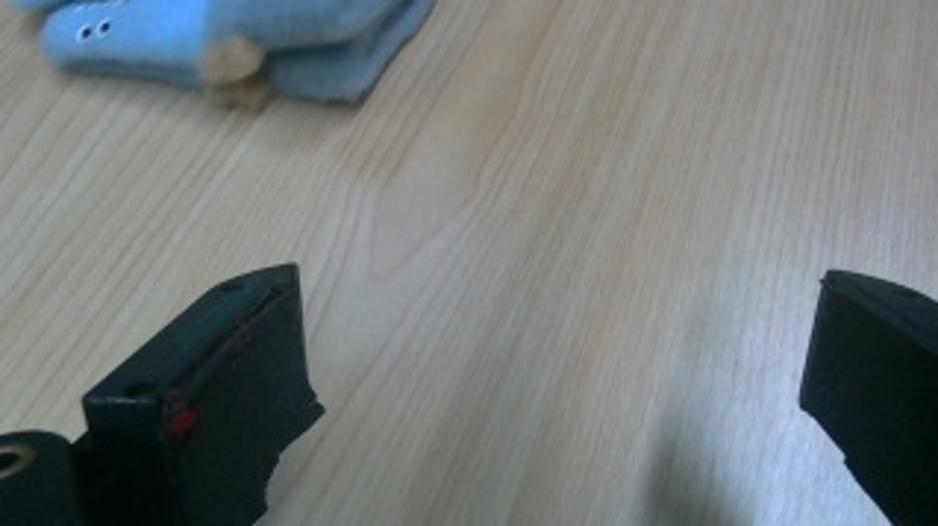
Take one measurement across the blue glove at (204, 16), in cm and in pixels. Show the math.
Actual size: about 11.1 cm
Opposite edges: (48, 16), (424, 16)
Apparent size = 424 - 48 = 376 px
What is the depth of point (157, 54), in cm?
17.4
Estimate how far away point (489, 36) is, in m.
0.188
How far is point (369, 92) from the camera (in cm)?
17.9
